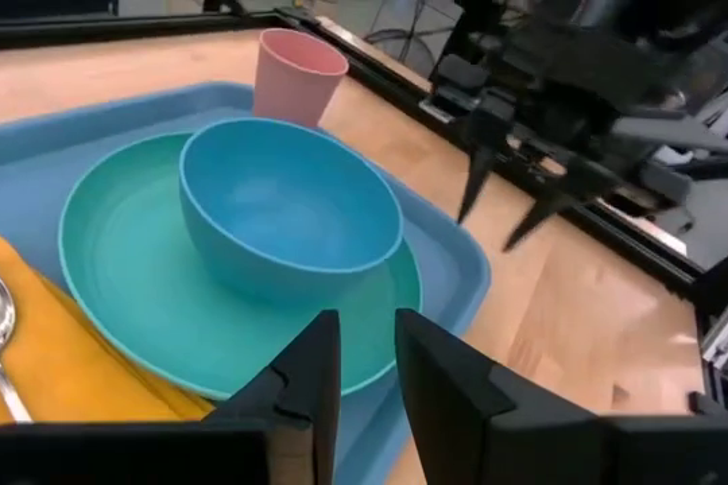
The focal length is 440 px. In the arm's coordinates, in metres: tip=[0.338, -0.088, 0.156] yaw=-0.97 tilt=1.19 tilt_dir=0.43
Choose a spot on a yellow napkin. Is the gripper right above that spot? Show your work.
Yellow napkin: pixel (78, 383)
Spot straight below the gripper: below the picture
Error right in the picture ≈ -0.081 m
Error up in the picture ≈ 0.053 m
Picture right, in the arm's axes = (cos(yaw), sin(yaw)) = (cos(-0.97), sin(-0.97)) = (0.565, -0.825)
Picture up, in the arm's axes = (-sin(yaw), cos(yaw)) = (0.825, 0.565)
Move = error right × picture right + error up × picture up = -0.081 × (0.565, -0.825) + 0.053 × (0.825, 0.565) = (-0.002, 0.097) m
New position = tip + move = (0.338, -0.088) + (-0.002, 0.097) = (0.336, 0.009) m
Distance to move = √((-0.002)² + 0.097²) = 0.097 m
Lined up (within 0.02 m)? 0.097 ≥ 0.02, so no
